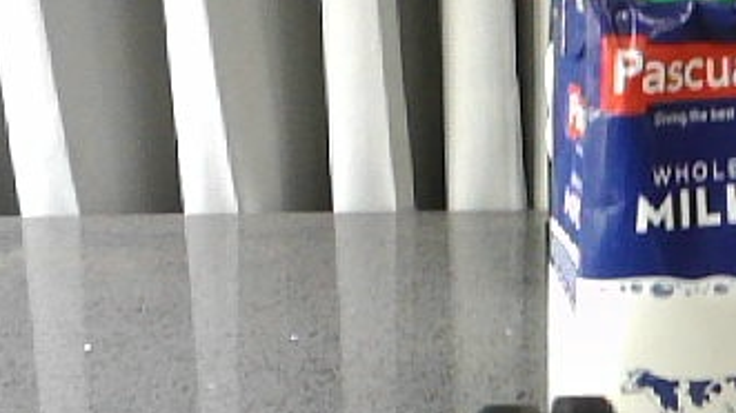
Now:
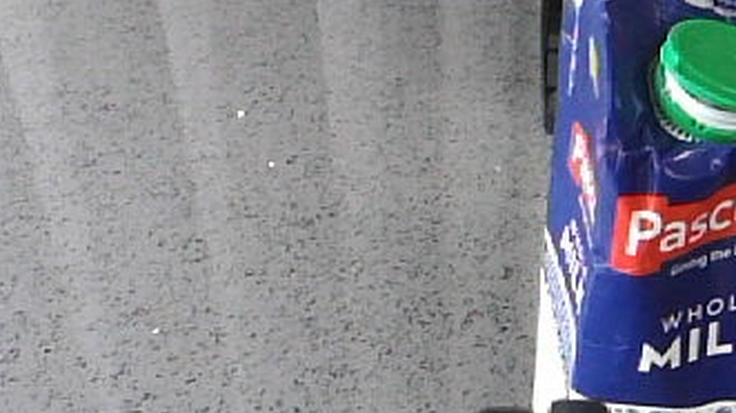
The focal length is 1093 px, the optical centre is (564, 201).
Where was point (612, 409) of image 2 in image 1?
[616, 296]
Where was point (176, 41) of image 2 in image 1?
[209, 268]
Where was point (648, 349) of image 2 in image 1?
[643, 202]
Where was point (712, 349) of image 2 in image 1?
[702, 218]
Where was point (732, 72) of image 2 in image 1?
out of view
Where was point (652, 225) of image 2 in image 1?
[634, 63]
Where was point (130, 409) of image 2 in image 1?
out of view
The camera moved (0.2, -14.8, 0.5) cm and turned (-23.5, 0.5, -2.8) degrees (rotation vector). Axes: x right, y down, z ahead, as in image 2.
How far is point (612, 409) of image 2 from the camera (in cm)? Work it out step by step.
Match in image 1: (616, 296)
Lens distortion: small
Corrected for the turn = (616, 296) rotated by (23.5, -0.5, 2.8) degrees = (615, -163)
Parallax in y = -163 - 409 = -572 px
Pixels from centre = -163 - 201 = -364 px
Depth = (focal length * move down - pixels from centre * move ahead) / parallax = (1093 * (-14.8) - (-364) * 0.5) / (-572) = (-16176.4 - (-182)) / (-572) = -15994.4 / (-572) = 28.0 cm
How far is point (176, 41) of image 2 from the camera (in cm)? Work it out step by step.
Match in image 1: (209, 268)
Lens distortion: small
Corrected for the turn = (209, 268) rotated by (23.5, -0.5, 2.8) degrees = (183, -217)
Parallax in y = -217 - 41 = -258 px
Pixels from centre = -217 - 201 = -418 px
Depth = (focal length * move down - pixels from centre * move ahead) / parallax = (1093 * (-14.8) - (-418) * 0.5) / (-258) = (-16176.4 - (-209)) / (-258) = -15967.4 / (-258) = 61.9 cm
